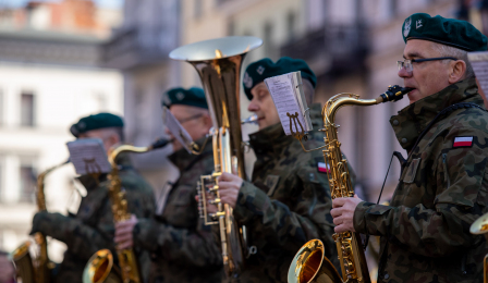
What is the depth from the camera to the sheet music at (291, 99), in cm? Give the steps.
Edge pixels: (277, 75), (291, 134)
Physical size parallel to the image plane ≈ 31.4 cm
Size in pixels = sqrt((291 - 277)^2 + (134 - 75)^2) = 61 px
Focal length ≈ 1410 px
Depth = focal length * physical size / size in pixels = 1410 * 31.4 / 61 = 725.8 cm
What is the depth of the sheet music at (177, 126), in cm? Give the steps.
Edge pixels: (162, 112), (193, 151)
Physical size parallel to the image plane ≈ 35.3 cm
Size in pixels = sqrt((193 - 162)^2 + (151 - 112)^2) = 50 px
Depth = focal length * physical size / size in pixels = 1410 * 35.3 / 50 = 995.5 cm
